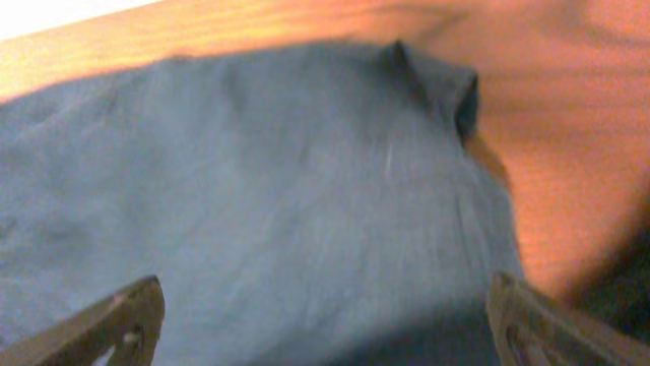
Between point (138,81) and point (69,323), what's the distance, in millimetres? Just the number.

264

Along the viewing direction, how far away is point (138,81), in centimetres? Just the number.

28.0

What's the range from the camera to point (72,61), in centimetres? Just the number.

29.8

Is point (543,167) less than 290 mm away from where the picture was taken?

yep

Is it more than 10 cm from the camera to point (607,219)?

yep

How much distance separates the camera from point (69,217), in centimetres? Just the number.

29.1

